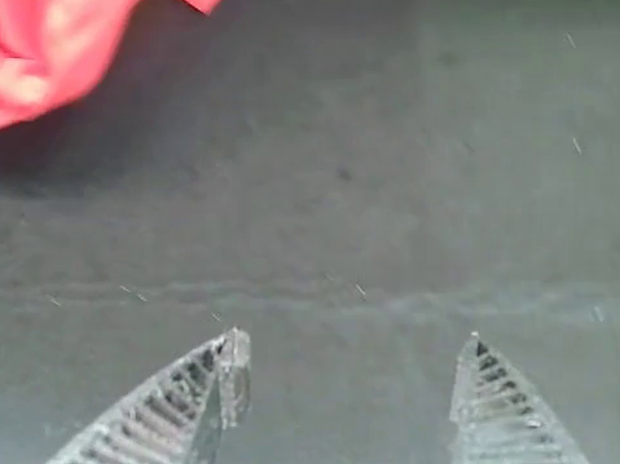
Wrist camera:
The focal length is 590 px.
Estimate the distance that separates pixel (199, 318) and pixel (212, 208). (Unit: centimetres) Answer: 5.3 cm
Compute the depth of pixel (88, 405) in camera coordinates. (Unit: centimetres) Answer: 26.1 cm
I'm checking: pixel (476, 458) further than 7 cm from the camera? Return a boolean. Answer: True
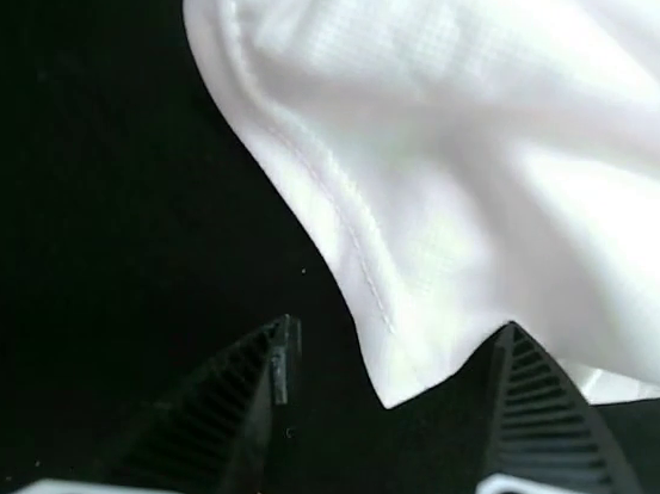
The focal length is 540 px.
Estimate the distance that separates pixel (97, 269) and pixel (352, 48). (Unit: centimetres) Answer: 8.9 cm
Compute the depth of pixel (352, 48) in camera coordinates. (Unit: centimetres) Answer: 12.5 cm
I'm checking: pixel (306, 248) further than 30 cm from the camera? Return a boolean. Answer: False
